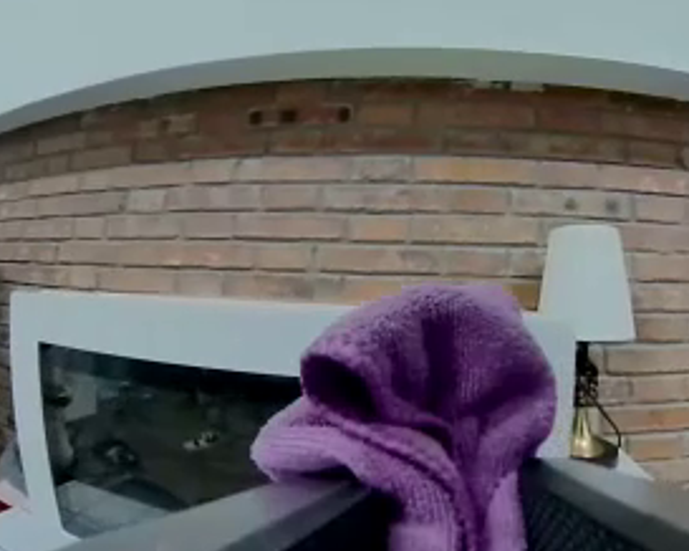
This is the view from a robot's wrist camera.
When the cloth at (x=450, y=514) and point (x=195, y=372) are compared by camera distance, the farther is point (x=195, y=372).
Seen from the camera, point (x=276, y=332) lies at a depth of 0.223 m.
Point (x=379, y=478) appears at a camera distance of 0.086 m.
Of point (x=155, y=248) and point (x=546, y=289), the one nearer the lens is point (x=546, y=289).
In this image, the depth of point (x=369, y=29) is roughly 0.600 m.
Along the camera's viewing axis, point (x=644, y=377) is 0.558 m out.
